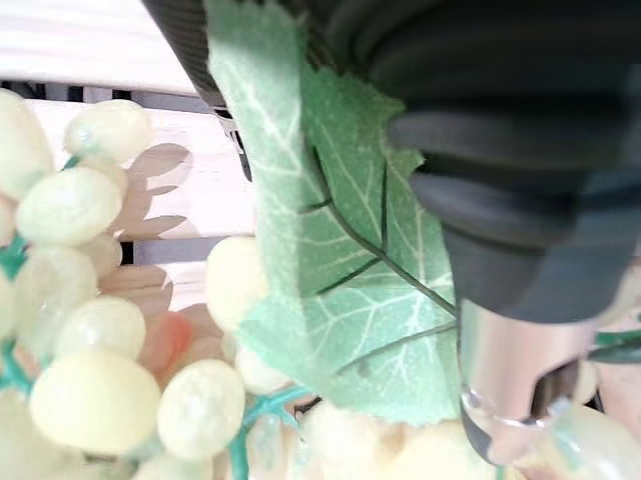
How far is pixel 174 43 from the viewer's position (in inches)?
2.59

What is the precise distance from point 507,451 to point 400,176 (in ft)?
0.255

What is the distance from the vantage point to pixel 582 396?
9.0 centimetres

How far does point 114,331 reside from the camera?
0.301ft

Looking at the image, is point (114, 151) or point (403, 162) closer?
point (403, 162)

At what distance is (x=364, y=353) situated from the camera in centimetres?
9.4

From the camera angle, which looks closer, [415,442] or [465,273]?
[465,273]

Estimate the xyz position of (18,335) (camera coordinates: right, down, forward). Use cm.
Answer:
(-9.0, 2.3, 9.1)

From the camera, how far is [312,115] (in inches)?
2.44

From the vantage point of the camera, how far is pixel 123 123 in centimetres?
10.8

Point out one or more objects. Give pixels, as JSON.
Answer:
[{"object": "leaf", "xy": [331, 261]}, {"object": "grapes", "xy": [96, 400]}]

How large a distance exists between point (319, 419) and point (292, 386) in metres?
0.017

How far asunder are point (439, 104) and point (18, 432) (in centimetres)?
12.9

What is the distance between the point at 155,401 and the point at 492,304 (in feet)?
0.300

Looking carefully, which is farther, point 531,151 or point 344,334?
point 344,334

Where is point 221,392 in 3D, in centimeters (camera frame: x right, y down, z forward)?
(-3.0, 3.8, 8.8)

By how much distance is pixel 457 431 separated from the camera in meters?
0.105

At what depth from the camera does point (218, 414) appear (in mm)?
87
